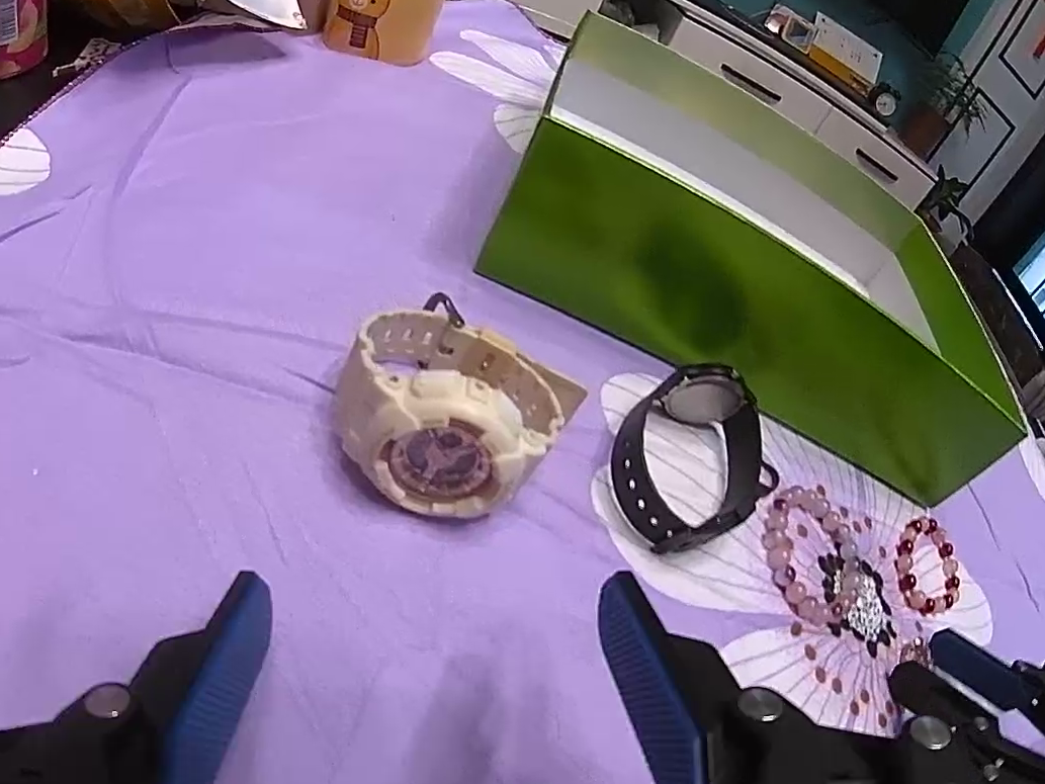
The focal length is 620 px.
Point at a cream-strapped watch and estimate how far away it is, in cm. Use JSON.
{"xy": [445, 433], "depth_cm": 15.0}
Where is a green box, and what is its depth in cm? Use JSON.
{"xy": [671, 209], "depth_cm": 19.2}
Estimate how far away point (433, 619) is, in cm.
15.6
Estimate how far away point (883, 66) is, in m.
1.571
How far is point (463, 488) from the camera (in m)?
0.160
